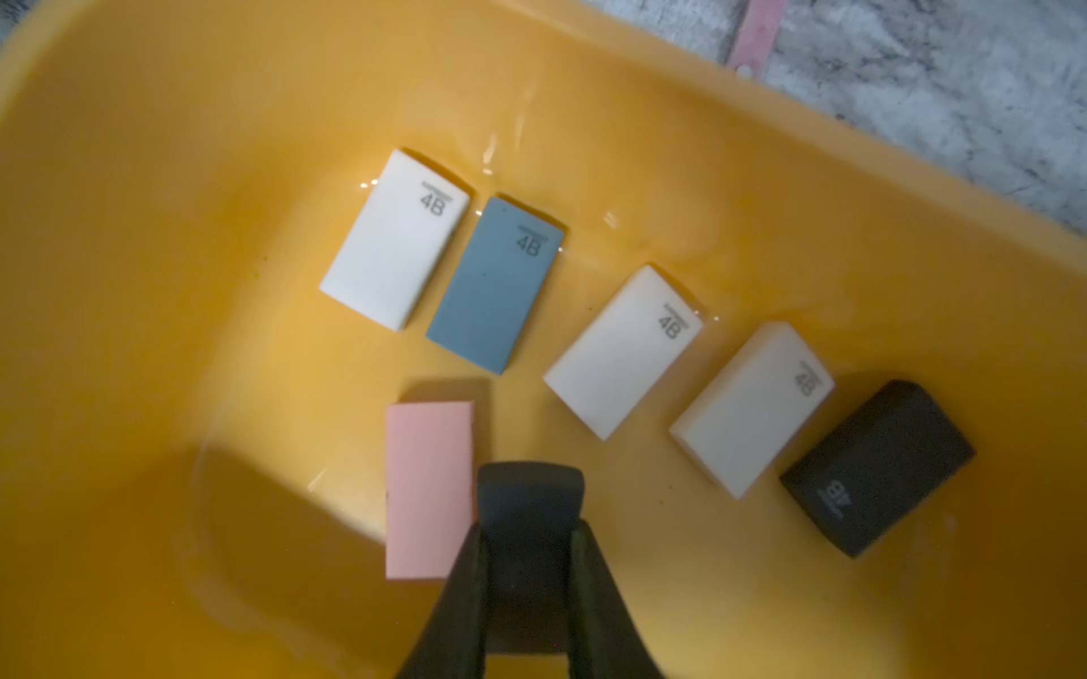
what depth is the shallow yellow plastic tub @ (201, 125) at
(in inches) 3 inches.
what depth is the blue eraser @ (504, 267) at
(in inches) 4 inches.
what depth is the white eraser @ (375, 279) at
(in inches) 4 inches.
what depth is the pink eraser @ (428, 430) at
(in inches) 4 inches.
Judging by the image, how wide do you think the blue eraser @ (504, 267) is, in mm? 24 millimeters.
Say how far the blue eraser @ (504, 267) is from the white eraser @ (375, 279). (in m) 0.04 meters.
